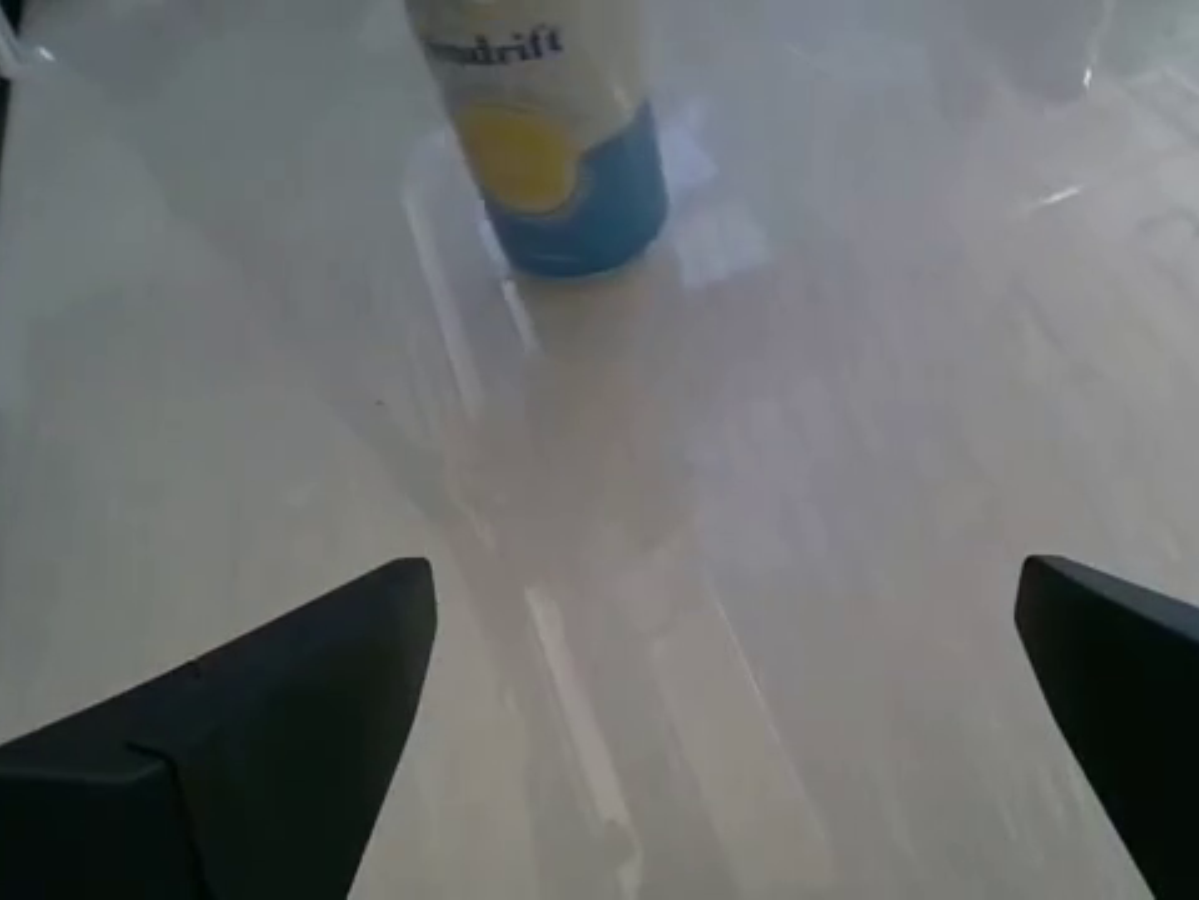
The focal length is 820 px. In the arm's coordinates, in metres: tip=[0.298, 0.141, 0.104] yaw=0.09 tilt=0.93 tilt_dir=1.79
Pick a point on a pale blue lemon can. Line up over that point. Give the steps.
Pale blue lemon can: at (535, 63)
Going straight down, the gripper lands at: (779, 763)
Gap right in the picture: about -0.050 m
Gap up in the picture: about 0.171 m
Picture right, in the arm's axes = (cos(yaw), sin(yaw)) = (cos(0.09), sin(0.09)) = (0.996, 0.090)
Picture up, in the arm's axes = (-sin(yaw), cos(yaw)) = (-0.090, 0.996)
Move = gap right * picture right + gap up * picture up = -0.050 * (0.996, 0.090) + 0.171 * (-0.090, 0.996) = (-0.065, 0.166) m
New position = tip + move = (0.298, 0.141) + (-0.065, 0.166) = (0.233, 0.307) m
Distance to move = sqrt((-0.065)^2 + 0.166^2) = 0.178 m
Lined up already (within 0.02 m)? 0.178 >= 0.02, so no
